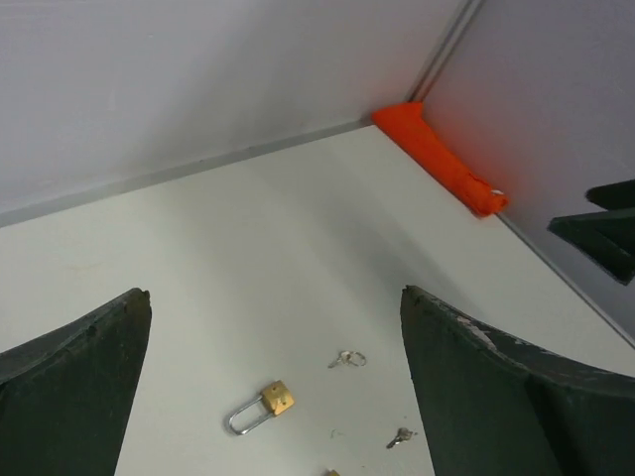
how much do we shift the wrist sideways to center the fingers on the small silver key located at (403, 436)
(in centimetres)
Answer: 14.1 right
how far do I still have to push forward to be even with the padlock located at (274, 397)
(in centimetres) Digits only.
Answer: 7.9
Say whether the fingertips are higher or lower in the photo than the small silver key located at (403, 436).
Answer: higher
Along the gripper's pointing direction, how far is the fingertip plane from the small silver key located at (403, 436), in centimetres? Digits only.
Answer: 5.1
